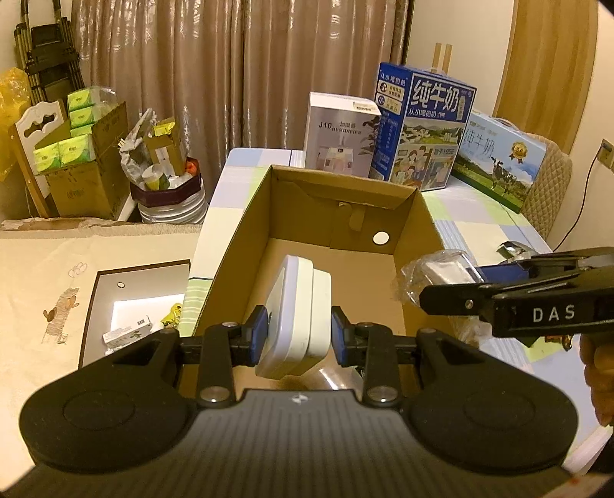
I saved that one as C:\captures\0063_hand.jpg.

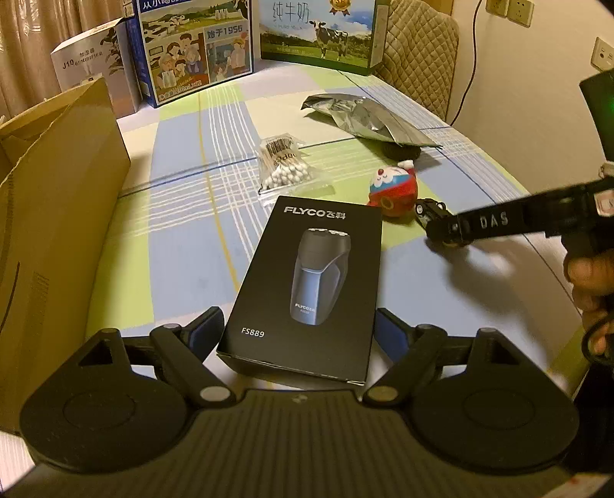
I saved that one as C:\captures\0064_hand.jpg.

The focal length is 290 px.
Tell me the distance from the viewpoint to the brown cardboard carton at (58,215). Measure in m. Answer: 0.158 m
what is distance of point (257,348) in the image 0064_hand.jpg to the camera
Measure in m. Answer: 0.135 m
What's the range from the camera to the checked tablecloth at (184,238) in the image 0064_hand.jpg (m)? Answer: 0.244 m
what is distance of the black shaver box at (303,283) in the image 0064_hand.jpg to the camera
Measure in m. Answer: 0.153 m
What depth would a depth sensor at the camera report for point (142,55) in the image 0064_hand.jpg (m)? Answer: 0.340 m
